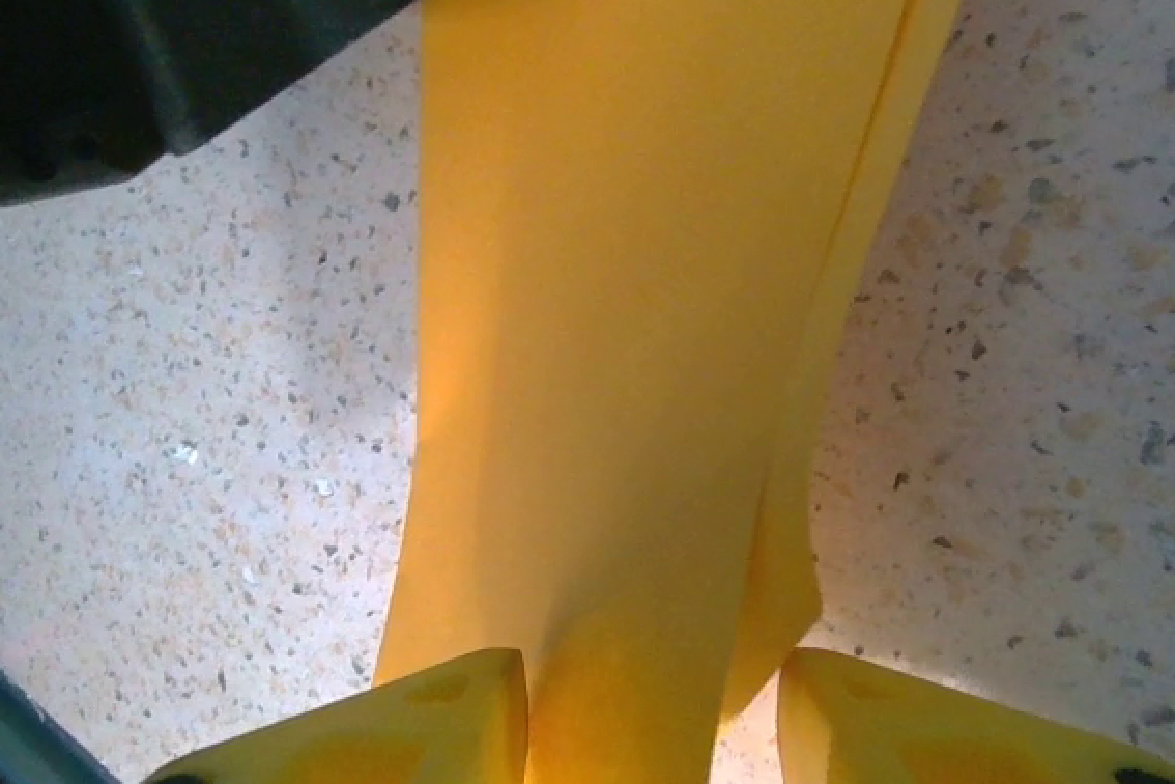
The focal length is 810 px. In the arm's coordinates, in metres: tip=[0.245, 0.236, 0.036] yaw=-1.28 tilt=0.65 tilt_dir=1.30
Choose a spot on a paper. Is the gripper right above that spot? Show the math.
Paper: at (637, 297)
Where the gripper would land: (691, 658)
Error right in the picture ~ -0.014 m
Error up in the picture ~ 0.045 m
Picture right, in the arm's axes = (cos(yaw), sin(yaw)) = (cos(-1.28), sin(-1.28)) = (0.287, -0.958)
Picture up, in the arm's axes = (-sin(yaw), cos(yaw)) = (0.958, 0.287)
Move = error right * picture right + error up * picture up = -0.014 * (0.287, -0.958) + 0.045 * (0.958, 0.287) = (0.039, 0.026) m
Target = tip + move = (0.245, 0.236) + (0.039, 0.026) = (0.284, 0.262) m
Length of the move = sqrt(0.039**2 + 0.026**2) = 0.047 m
Lined up (within 0.02 m)? 0.047 >= 0.02, so no
